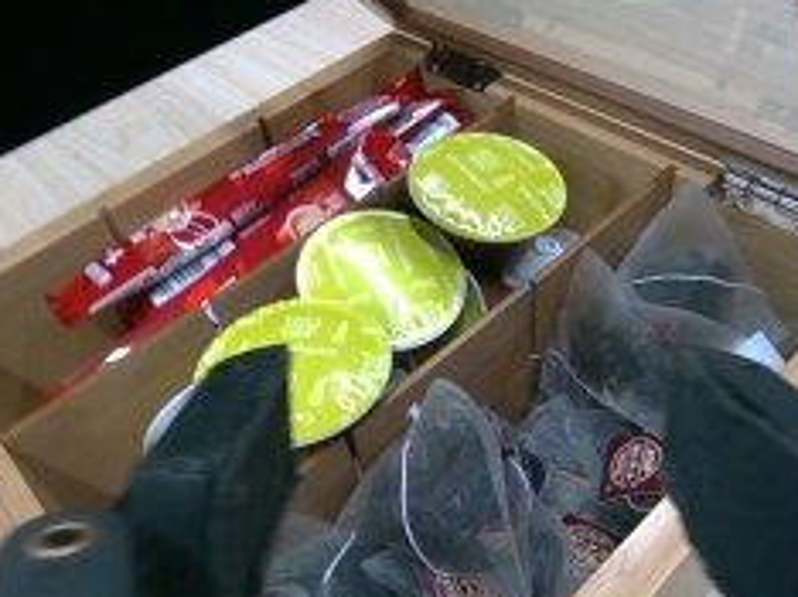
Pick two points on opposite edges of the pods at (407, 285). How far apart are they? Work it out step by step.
Real size ≈ 5.4 cm
Opposite edges: (313, 232), (459, 315)
Size in pixels = √((459 − 313)² + (315 − 232)²) = 168 px
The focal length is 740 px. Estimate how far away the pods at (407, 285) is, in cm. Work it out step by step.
Depth = focal length × real size ÷ size in pixels = 740 × 5.4 ÷ 168 = 23.8 cm
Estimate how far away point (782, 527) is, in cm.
7.4
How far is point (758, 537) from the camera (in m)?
0.08
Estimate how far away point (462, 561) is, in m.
0.17
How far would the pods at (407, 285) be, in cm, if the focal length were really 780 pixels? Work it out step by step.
Depth = focal length × real size ÷ size in pixels = 780 × 5.4 ÷ 168 = 25.1 cm
